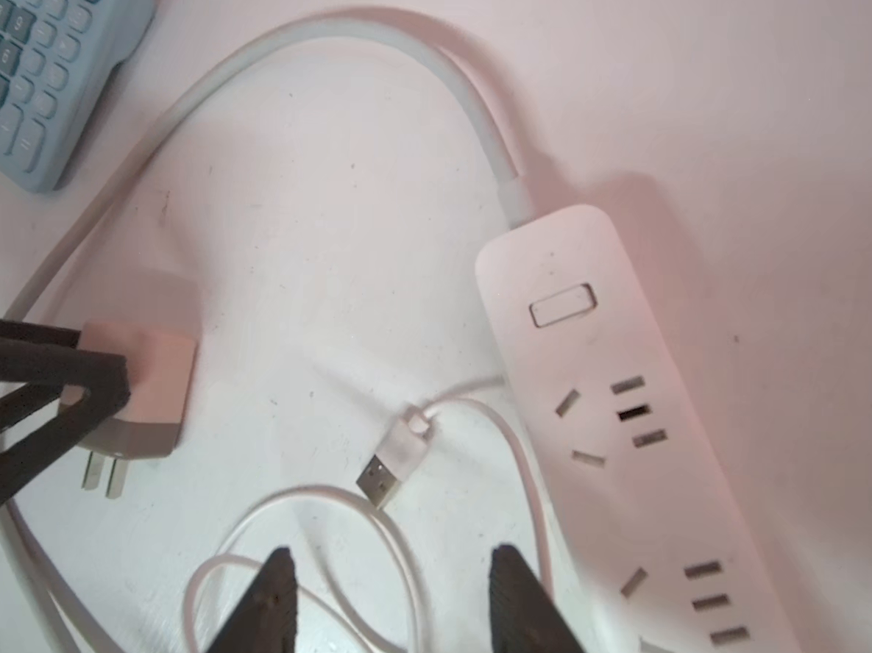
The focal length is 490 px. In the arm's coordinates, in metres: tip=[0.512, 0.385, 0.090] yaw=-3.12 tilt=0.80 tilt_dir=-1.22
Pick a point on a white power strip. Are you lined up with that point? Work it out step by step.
White power strip: pixel (617, 432)
Going straight down, the gripper lands at: (466, 523)
Offset right in the image ≈ 0.045 m
Offset up in the image ≈ 0.025 m
Image right, in the arm's axes = (cos(yaw), sin(yaw)) = (cos(-3.12), sin(-3.12)) = (-1.000, -0.022)
Image up, in the arm's axes = (-sin(yaw), cos(yaw)) = (0.022, -1.000)
Move = offset right × image right + offset up × image up = 0.045 × (-1.000, -0.022) + 0.025 × (0.022, -1.000) = (-0.044, -0.026) m
Target = tip + move = (0.512, 0.385) + (-0.044, -0.026) = (0.468, 0.359) m
Length of the move = √((-0.044)² + (-0.026)²) = 0.051 m
Lined up (within 0.02 m)? 0.051 ≥ 0.02, so no
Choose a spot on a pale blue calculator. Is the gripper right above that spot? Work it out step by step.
Pale blue calculator: pixel (35, 28)
Going straight down, the gripper lands at: (466, 523)
Offset right in the image ≈ -0.203 m
Offset up in the image ≈ 0.207 m
Image right, in the arm's axes = (cos(yaw), sin(yaw)) = (cos(-3.12), sin(-3.12)) = (-1.000, -0.022)
Image up, in the arm's axes = (-sin(yaw), cos(yaw)) = (0.022, -1.000)
Move = offset right × image right + offset up × image up = -0.203 × (-1.000, -0.022) + 0.207 × (0.022, -1.000) = (0.208, -0.203) m
Target = tip + move = (0.512, 0.385) + (0.208, -0.203) = (0.720, 0.182) m
Length of the move = √(0.208² + (-0.203)²) = 0.291 m
Lined up (within 0.02 m)? 0.291 ≥ 0.02, so no
